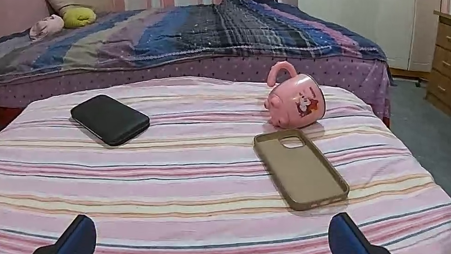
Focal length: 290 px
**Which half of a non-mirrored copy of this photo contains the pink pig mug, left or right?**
right

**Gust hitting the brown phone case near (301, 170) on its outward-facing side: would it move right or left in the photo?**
left

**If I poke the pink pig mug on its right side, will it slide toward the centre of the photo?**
yes

